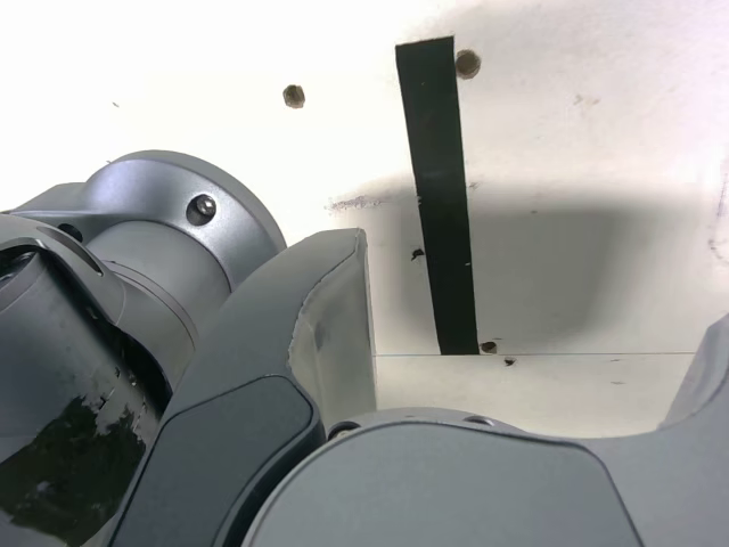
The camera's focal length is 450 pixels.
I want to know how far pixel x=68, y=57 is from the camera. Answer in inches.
6.9 in from the camera.
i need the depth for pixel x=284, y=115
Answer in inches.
It's 6.9 in away.
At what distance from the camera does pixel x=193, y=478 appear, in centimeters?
I'd say 6.2 cm.
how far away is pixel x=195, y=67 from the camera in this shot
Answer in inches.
It's 6.7 in away.
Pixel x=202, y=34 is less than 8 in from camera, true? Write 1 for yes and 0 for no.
1
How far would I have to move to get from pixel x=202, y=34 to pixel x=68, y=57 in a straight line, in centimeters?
About 6.0 cm, straight-line.
